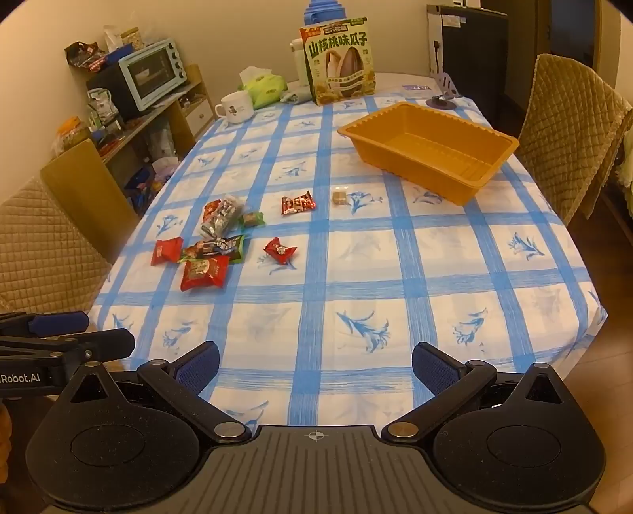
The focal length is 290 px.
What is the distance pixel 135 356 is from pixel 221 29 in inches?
60.98

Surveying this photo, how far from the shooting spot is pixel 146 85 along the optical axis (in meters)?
1.017

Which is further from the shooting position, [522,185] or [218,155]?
[218,155]

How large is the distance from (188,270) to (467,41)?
1.235 metres

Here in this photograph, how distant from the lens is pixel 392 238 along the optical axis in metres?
0.389

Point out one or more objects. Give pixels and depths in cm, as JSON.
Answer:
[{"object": "empty orange tray", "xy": [431, 148], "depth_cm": 51.8}]

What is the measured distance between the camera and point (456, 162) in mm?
478

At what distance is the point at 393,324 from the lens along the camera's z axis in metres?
0.313

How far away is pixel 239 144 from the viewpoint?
2.186ft

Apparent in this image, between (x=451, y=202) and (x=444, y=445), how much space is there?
17.11 inches

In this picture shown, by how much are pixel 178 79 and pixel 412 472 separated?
174.4 centimetres

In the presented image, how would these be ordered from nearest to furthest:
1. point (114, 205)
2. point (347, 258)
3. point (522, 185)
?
point (347, 258), point (522, 185), point (114, 205)

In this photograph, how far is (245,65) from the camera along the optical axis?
4.100 feet

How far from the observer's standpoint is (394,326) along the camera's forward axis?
0.311 m

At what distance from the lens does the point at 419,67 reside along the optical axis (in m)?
1.153

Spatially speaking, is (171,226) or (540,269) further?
(171,226)

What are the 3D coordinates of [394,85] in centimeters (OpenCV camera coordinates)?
(25.5, -60.5, 79.2)

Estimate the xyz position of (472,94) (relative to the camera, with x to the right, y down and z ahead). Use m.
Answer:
(0.652, -0.744, 0.940)
